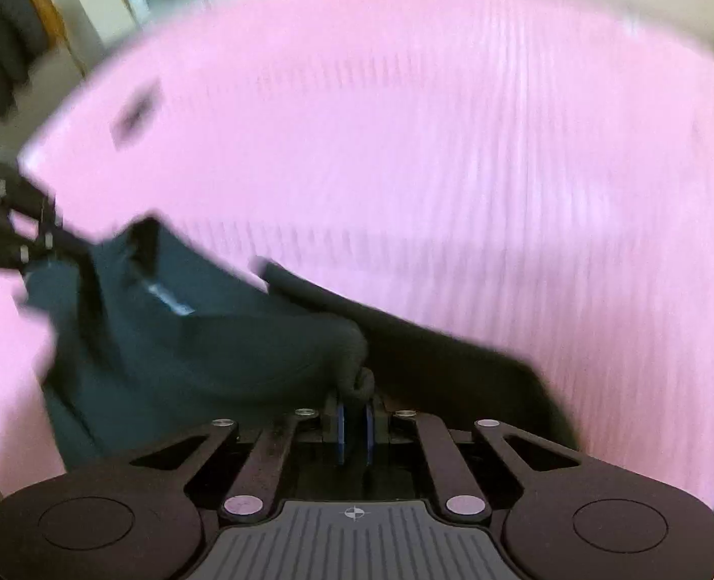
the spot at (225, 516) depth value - 5.0 cm
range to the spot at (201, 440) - 7.7 cm
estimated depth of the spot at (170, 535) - 4.3 cm
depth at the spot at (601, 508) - 4.6 cm
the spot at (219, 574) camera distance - 3.7 cm
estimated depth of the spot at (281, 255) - 35.7 cm
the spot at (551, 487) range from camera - 5.5 cm
